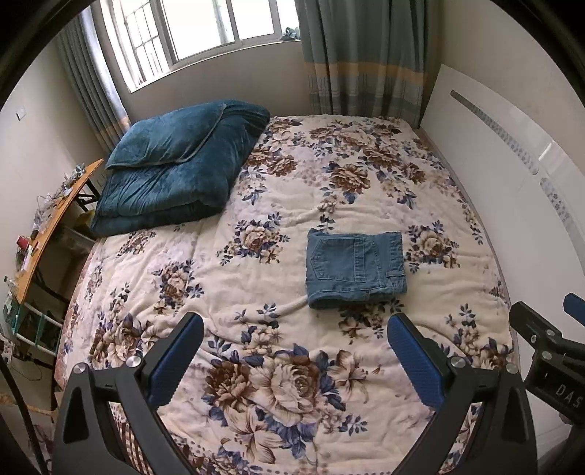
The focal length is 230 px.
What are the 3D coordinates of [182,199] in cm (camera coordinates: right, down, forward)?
(-41.3, -18.3, 74.2)

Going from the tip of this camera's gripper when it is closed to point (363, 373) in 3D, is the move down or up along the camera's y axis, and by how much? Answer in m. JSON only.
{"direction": "down", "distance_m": 0.263}

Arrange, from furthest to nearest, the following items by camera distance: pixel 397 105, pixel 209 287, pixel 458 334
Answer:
pixel 397 105 > pixel 209 287 > pixel 458 334

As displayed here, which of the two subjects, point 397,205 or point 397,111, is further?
point 397,111

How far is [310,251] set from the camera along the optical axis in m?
0.638

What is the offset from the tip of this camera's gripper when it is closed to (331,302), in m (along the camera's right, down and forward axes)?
(0.094, 0.103, 0.430)

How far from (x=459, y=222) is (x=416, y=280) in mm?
340

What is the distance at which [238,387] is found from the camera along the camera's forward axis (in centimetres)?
46.9

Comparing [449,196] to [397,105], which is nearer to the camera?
[449,196]

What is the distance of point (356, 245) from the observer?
0.614m

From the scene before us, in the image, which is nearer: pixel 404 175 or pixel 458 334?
pixel 458 334

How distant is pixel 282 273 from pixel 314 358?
0.256 metres

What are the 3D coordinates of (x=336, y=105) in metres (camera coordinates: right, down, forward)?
(0.273, -0.930, 1.224)

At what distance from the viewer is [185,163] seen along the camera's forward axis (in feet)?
2.601

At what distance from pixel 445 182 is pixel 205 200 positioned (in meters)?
0.991

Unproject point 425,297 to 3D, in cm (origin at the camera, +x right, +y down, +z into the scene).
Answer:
(36.9, 13.6, 54.9)

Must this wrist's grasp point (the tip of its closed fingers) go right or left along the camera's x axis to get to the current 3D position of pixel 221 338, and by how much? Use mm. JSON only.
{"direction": "left", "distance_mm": 194}

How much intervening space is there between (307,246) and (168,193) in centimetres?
57.3

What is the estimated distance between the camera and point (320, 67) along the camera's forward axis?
1.016 meters

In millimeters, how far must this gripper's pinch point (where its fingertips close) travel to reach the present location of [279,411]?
461

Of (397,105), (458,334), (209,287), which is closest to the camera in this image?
(458,334)

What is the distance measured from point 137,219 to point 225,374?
75.9 cm

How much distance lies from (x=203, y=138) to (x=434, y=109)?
50.93 inches

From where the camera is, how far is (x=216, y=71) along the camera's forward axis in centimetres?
112.3

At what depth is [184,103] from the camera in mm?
1306

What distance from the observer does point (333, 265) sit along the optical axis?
0.593 metres

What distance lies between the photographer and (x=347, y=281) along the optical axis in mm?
553
